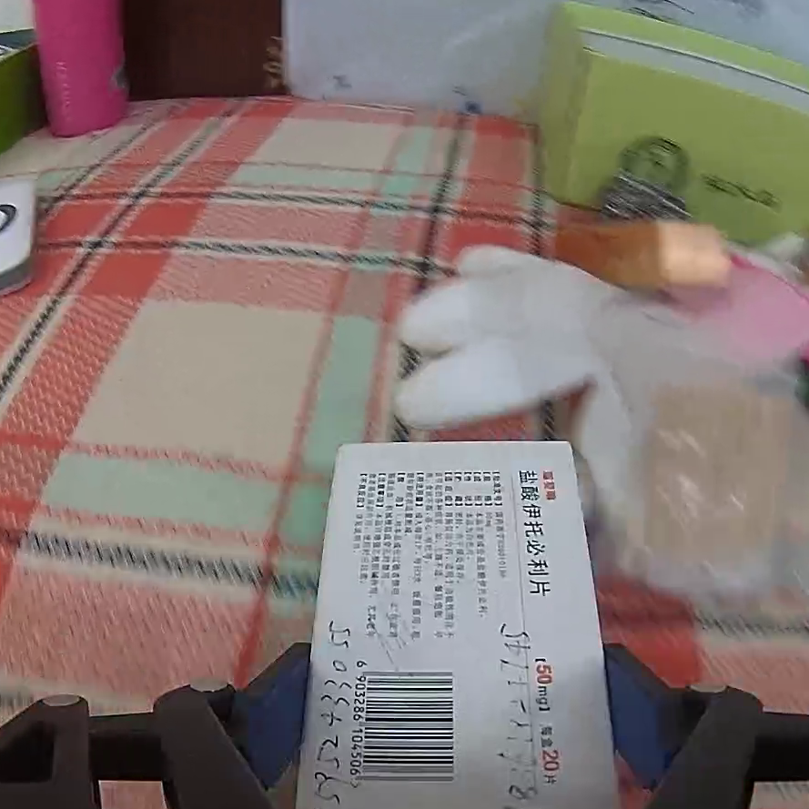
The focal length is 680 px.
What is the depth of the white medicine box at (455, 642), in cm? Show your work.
Actual size ≈ 6.2 cm
Endpoints: (311, 646), (601, 638)
Apparent size = √((601 - 311)² + (646 - 638)²) = 290 px
Distance from the camera = focal length × actual size / apparent size = 680 × 6.2 / 290 = 14.5 cm
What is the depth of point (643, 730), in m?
0.113
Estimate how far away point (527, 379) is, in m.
0.217
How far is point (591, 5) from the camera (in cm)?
36.4
